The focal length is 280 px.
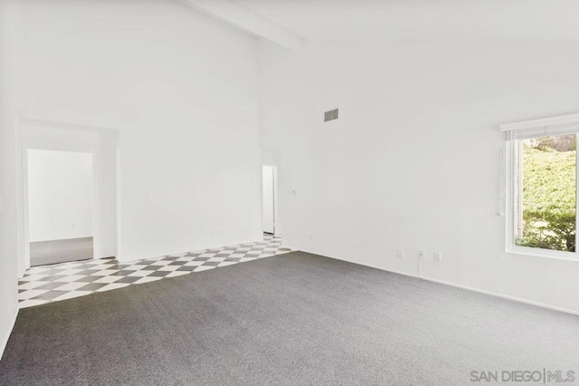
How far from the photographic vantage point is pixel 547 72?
308 cm

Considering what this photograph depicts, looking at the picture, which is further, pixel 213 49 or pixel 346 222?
pixel 213 49

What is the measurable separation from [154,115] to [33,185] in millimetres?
4506

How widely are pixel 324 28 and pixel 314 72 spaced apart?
3.27 feet

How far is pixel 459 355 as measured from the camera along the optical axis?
7.22 feet

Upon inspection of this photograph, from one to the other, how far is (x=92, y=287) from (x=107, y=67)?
363 centimetres

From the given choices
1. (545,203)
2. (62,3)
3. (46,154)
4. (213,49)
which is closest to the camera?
(545,203)

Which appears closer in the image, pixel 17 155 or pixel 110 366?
pixel 110 366

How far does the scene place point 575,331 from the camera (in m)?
2.57

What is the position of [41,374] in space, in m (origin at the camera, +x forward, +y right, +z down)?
(1.97, -1.75, 1.28)

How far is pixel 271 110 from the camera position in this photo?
668 cm

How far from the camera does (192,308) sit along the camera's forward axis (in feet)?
10.2

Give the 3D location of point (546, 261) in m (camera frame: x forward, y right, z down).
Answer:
(3.13, 2.87, 0.76)

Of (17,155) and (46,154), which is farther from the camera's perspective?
(46,154)

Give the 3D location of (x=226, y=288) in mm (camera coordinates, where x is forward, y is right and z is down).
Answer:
(3727, -835, 1268)

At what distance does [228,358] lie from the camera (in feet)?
7.07

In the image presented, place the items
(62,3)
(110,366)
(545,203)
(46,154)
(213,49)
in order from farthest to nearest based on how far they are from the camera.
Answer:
(46,154)
(213,49)
(62,3)
(545,203)
(110,366)

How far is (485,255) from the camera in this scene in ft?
11.7

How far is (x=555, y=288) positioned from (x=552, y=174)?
4.16ft

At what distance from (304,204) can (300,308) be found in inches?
123

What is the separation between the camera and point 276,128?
21.7 ft

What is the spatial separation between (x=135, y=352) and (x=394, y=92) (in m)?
4.66

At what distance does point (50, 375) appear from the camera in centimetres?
196
